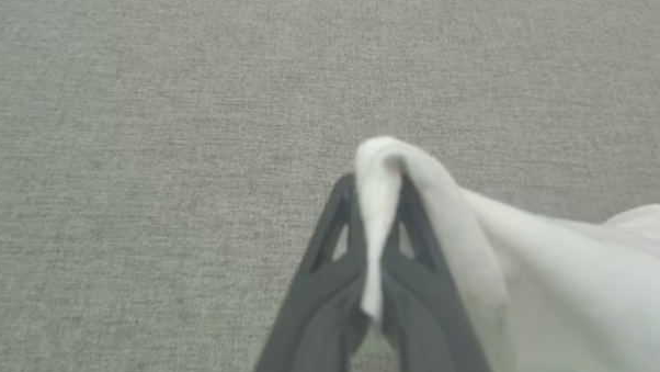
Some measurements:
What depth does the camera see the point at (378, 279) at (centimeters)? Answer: The point at (378, 279) sits about 7.5 centimeters away.
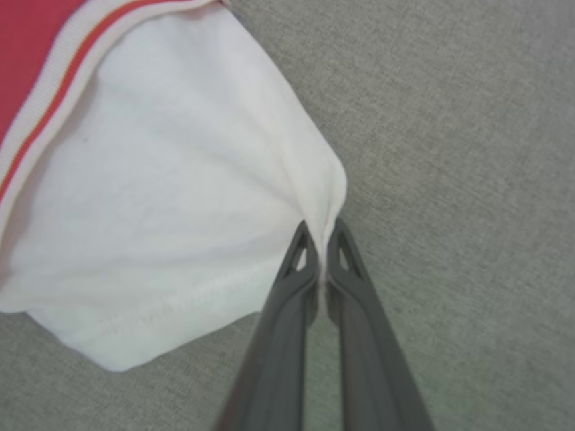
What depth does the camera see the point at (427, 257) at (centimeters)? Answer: The point at (427, 257) sits about 12.8 centimeters away.
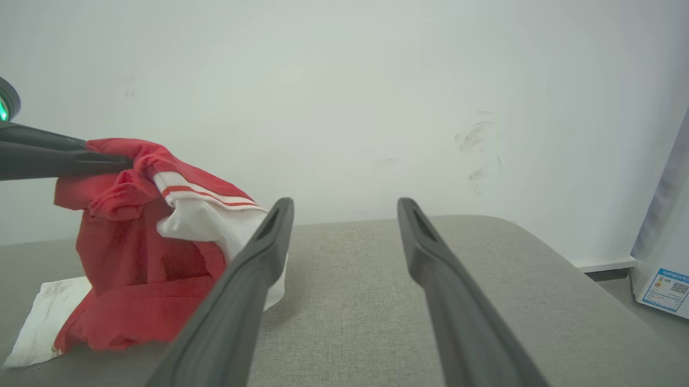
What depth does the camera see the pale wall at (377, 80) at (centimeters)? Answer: The pale wall at (377, 80) sits about 54.0 centimeters away.
